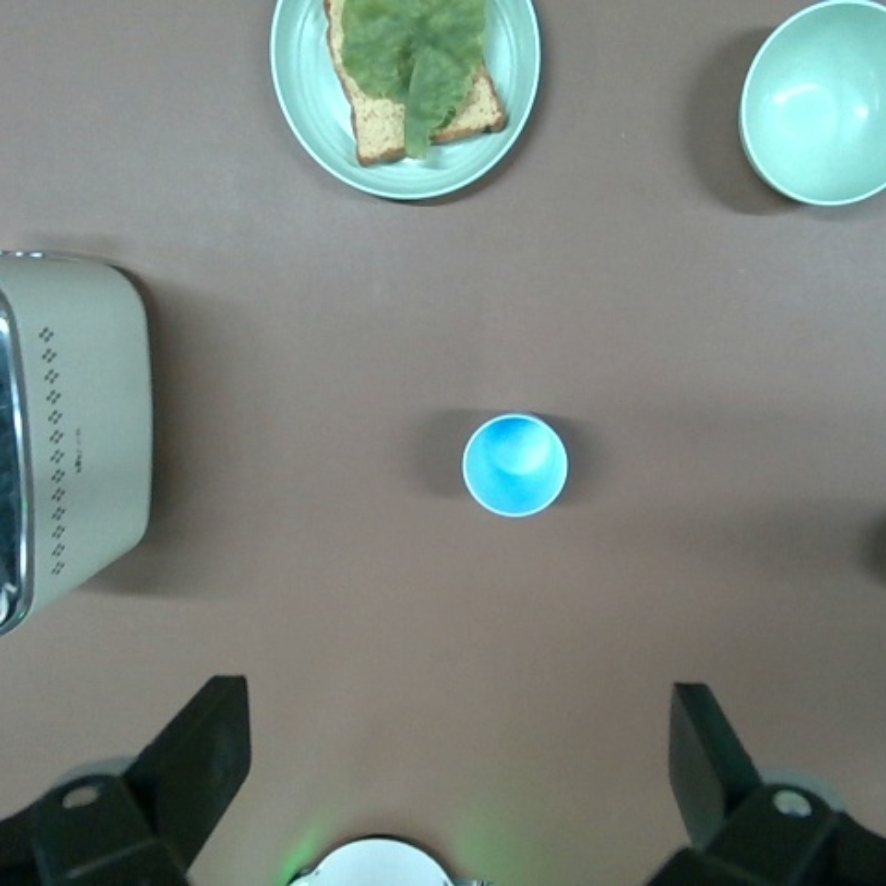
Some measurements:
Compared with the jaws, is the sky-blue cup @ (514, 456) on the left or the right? right
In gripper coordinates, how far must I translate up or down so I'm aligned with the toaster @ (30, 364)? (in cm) up 9 cm
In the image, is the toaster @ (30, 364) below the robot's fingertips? no
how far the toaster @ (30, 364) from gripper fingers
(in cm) 41 cm
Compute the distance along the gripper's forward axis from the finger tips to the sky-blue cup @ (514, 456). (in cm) 44 cm
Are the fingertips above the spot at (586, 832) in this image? yes
